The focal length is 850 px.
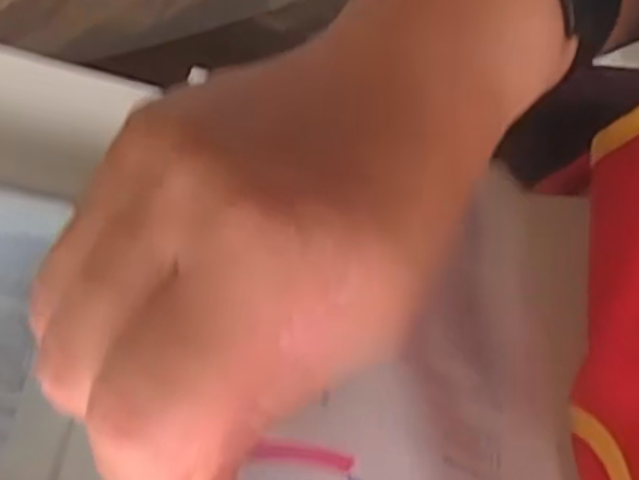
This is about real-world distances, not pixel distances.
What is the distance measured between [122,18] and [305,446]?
413 mm

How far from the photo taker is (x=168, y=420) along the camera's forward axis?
15.6 cm

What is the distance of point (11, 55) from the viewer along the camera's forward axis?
0.324 m

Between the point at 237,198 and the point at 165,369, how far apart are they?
0.033 meters

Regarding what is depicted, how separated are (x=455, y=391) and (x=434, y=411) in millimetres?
12

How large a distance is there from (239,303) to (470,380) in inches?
4.26

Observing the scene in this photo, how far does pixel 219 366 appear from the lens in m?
0.158

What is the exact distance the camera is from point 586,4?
0.233 meters

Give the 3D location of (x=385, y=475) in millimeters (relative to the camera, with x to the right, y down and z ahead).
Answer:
(16, 56, 210)

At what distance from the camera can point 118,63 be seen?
1.893 feet

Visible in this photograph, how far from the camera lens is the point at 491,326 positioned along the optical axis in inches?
10.15

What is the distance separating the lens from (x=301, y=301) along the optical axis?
16.4 centimetres

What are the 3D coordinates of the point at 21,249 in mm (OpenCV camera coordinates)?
(-150, 3, 446)

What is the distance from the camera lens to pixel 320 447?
0.674 ft

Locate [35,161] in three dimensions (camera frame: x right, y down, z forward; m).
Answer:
(-0.139, -0.040, 0.427)

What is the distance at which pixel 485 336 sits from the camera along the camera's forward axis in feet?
0.836

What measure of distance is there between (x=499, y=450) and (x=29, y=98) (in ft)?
0.771
